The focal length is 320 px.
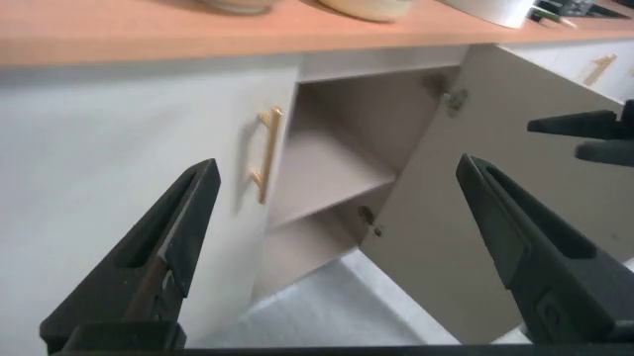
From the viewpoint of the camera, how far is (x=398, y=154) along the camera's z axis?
777mm

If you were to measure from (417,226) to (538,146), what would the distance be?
32.6 centimetres

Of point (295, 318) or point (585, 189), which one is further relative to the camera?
point (295, 318)

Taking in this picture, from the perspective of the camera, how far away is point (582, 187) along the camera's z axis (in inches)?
20.17

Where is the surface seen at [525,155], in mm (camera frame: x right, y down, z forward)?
(369, -44, 557)

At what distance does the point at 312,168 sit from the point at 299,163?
3.1 cm

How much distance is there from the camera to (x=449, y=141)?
2.141 ft

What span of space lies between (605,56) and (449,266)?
0.810 meters

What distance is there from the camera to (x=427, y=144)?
2.298 feet

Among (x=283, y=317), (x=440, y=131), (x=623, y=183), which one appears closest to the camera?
(x=623, y=183)

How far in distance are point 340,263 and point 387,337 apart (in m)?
0.265

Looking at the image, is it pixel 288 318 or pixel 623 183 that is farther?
pixel 288 318

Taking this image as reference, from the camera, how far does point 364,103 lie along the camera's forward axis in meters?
0.829

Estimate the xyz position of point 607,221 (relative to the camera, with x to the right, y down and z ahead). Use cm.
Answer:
(46.8, 6.5, 50.5)

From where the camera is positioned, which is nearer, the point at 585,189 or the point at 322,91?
the point at 585,189

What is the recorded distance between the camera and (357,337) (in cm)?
90.8

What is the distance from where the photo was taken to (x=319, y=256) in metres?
0.883

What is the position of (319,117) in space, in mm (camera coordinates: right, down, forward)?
(11, -178, 896)

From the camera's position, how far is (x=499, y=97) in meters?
0.556

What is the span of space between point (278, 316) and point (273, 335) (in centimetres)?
5.3

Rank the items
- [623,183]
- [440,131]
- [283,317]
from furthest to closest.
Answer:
[283,317]
[440,131]
[623,183]

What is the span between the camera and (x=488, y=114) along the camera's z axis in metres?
0.578

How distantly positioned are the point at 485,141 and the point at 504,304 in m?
0.371
